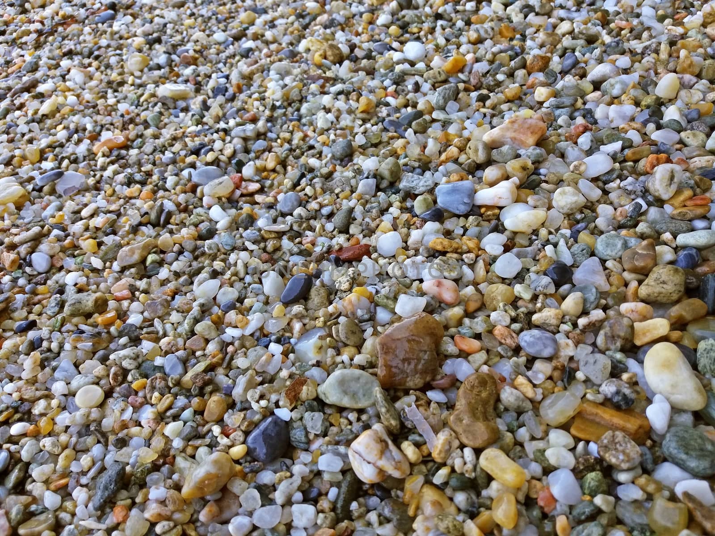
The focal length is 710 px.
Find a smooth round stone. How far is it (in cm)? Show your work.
Position in the image: (674, 377)
Edge pixels: (650, 348), (699, 409)
Span in pixels = sqrt((699 - 650)**2 + (409 - 348)**2) = 78 px
Physical span ~ 2.4 cm
Depth = focal length * physical span / span in pixels = 710 * 2.4 / 78 = 21.8 cm
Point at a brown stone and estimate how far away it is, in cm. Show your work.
Position in the image: (410, 352)
Edge pixels: (389, 387), (431, 315)
Span in pixels = sqrt((431 - 389)**2 + (387 - 315)**2) = 83 px
Physical span ~ 2.7 cm
Depth = focal length * physical span / span in pixels = 710 * 2.7 / 83 = 23.1 cm
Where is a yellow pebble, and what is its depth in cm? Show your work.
Position in the image: (502, 468)
Edge pixels: (482, 453), (523, 483)
Span in pixels = sqrt((523 - 482)**2 + (483 - 453)**2) = 51 px
Physical span ~ 1.5 cm
Depth = focal length * physical span / span in pixels = 710 * 1.5 / 51 = 20.9 cm
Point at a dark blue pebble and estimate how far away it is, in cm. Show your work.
Position in the image: (268, 439)
Edge pixels: (254, 459), (282, 420)
Span in pixels = sqrt((282 - 254)**2 + (459 - 420)**2) = 48 px
Physical span ~ 1.5 cm
Depth = focal length * physical span / span in pixels = 710 * 1.5 / 48 = 22.2 cm
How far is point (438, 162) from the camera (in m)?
0.299
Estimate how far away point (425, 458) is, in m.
0.216
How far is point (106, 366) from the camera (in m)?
0.251
